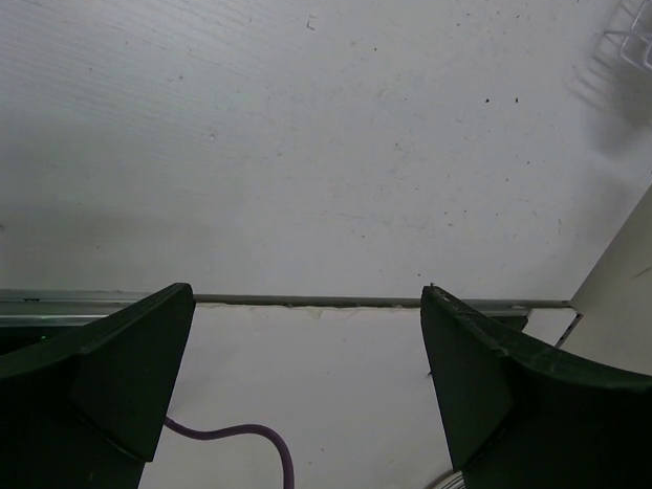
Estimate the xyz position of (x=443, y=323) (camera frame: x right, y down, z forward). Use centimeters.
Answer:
(3.5, 2.3, 12.2)

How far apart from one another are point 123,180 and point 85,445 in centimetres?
22.0

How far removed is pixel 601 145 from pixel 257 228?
499 millimetres

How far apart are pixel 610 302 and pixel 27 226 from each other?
3.068 feet

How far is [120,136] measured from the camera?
10.02 inches

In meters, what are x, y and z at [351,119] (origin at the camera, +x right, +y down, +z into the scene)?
(0.021, -0.101, 0.336)

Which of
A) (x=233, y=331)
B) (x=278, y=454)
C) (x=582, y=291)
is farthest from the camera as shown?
(x=582, y=291)

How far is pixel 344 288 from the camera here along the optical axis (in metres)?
0.44

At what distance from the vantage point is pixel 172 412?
391mm

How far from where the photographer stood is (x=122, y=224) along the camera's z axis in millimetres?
282

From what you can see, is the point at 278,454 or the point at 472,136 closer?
the point at 472,136

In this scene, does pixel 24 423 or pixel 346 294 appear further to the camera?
pixel 346 294

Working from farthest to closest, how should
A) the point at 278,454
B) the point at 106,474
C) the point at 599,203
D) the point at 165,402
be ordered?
the point at 599,203 → the point at 278,454 → the point at 165,402 → the point at 106,474

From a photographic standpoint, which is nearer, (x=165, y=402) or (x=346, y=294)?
(x=165, y=402)

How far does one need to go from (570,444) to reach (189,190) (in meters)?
0.28

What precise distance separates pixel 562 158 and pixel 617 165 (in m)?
0.16

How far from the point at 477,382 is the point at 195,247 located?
0.27 m

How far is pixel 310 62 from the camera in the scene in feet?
0.97

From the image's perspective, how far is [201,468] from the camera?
461 mm

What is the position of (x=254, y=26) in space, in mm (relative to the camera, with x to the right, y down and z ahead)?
(-46, -140, 263)

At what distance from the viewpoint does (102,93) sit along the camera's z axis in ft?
0.78

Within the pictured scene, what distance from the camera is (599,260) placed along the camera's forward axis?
2.682ft

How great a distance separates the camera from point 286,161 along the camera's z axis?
324mm
